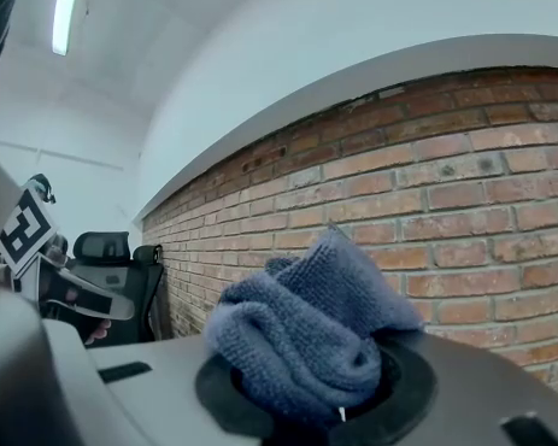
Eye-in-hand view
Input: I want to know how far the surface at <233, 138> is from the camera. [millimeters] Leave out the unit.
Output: 606
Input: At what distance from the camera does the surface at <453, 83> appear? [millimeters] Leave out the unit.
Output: 245
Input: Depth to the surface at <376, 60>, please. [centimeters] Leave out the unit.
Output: 26.5
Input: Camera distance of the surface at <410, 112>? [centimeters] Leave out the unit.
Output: 32.4
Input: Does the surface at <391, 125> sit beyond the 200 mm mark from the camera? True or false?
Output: True
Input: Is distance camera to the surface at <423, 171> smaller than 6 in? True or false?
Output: False
